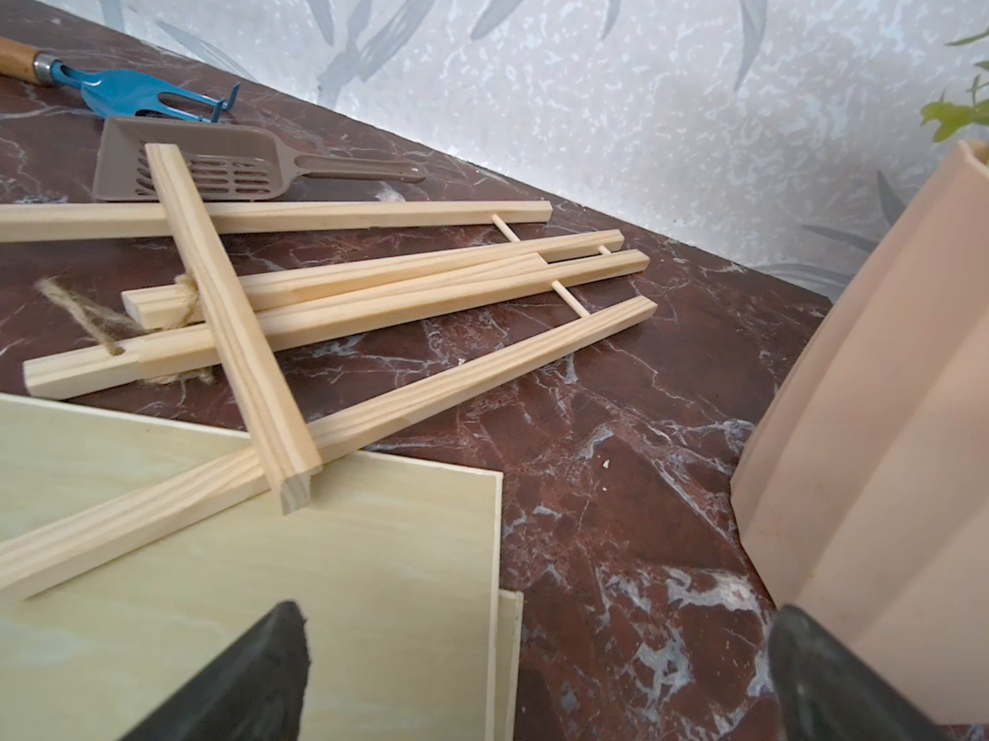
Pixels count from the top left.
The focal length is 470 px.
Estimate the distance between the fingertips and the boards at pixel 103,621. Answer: Measured from the fingertips, the boards at pixel 103,621 are 15.1 cm away.
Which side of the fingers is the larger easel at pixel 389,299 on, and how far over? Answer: For the fingers to line up with the larger easel at pixel 389,299, the hand should shift 8.5 cm to the left.
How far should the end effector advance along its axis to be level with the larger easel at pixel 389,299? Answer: The along-axis distance from the fingertips to the larger easel at pixel 389,299 works out to 18.9 cm.
